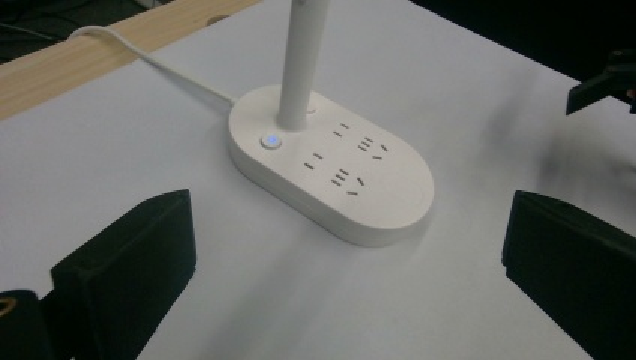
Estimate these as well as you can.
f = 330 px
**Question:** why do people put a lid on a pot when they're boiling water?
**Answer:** the lid keeps the heat in, so the water boils faster.

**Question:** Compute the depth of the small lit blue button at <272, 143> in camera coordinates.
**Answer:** roughly 25.2 centimeters

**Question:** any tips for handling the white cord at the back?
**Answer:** don't yank on it, and move it gently so it doesn't get strained or snagged.

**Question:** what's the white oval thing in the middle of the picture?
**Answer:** a base with power outlets

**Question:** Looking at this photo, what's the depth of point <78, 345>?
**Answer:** roughly 5.8 centimeters

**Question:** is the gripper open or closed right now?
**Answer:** it's open

